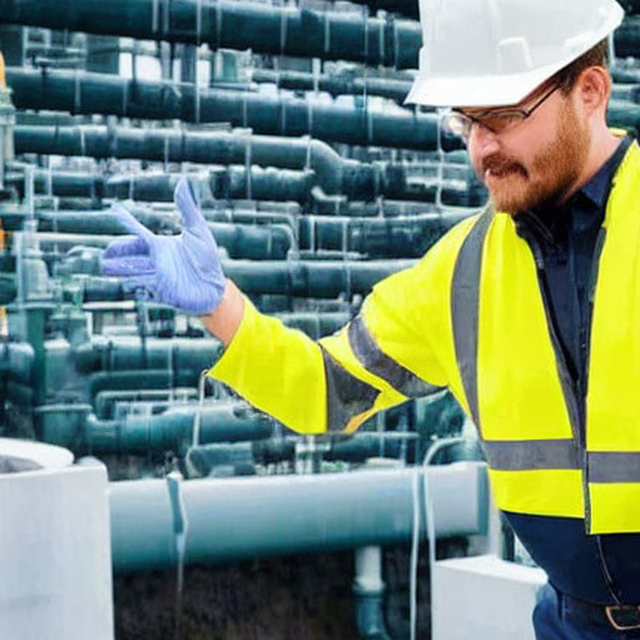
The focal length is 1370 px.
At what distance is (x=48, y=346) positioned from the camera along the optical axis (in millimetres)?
6381

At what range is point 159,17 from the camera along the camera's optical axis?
6.00 meters

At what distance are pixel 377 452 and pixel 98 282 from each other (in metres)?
1.87

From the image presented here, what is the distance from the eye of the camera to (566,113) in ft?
4.96

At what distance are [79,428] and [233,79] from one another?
190 inches

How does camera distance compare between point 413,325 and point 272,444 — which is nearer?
point 413,325

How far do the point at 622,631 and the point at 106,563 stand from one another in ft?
4.48

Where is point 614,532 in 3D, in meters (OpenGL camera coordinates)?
(0.32, -0.23, -1.47)

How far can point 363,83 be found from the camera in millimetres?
9185

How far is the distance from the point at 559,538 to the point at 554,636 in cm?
16

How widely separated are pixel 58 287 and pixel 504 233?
6042mm

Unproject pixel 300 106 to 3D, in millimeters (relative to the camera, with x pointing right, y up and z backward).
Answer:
(-110, 1224, -7823)

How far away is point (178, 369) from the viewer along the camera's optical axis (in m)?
6.82

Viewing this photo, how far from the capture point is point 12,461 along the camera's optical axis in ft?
8.75

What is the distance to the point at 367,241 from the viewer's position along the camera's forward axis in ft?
27.9

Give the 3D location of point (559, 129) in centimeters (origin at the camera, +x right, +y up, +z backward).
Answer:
(27, 21, -151)

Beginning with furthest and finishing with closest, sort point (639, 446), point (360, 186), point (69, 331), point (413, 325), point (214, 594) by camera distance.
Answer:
point (360, 186) > point (69, 331) > point (214, 594) > point (413, 325) > point (639, 446)

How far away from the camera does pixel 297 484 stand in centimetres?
476

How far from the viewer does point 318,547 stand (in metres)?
4.81

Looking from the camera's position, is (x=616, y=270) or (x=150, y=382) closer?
(x=616, y=270)

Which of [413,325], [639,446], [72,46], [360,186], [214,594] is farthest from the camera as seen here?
[72,46]

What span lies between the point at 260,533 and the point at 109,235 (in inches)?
204

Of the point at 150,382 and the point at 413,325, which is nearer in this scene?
the point at 413,325
